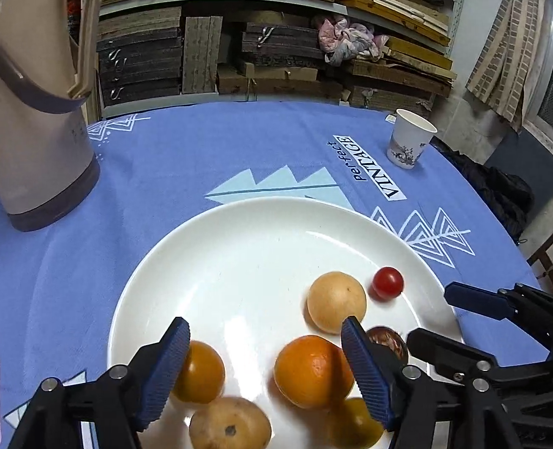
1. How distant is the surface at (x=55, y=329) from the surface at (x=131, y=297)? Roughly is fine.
0.10 m
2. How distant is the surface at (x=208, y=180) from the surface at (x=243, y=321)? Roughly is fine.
0.18 m
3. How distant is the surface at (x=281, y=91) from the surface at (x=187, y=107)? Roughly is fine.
0.85 m
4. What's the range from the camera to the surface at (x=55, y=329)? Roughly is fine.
0.15 m
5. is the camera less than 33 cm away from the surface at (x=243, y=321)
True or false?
true
